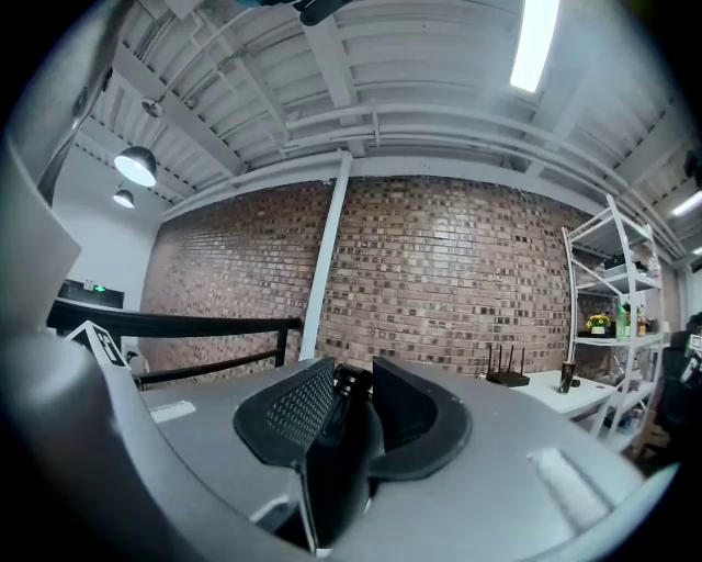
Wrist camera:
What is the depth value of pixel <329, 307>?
Approx. 124.0 centimeters
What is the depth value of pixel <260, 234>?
Approx. 159.2 centimeters
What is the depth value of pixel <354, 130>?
Approx. 112.7 centimeters
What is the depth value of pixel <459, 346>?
Approx. 95.5 centimeters
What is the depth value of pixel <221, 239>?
Approx. 177.8 centimeters
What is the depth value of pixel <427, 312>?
Approx. 106.2 centimeters
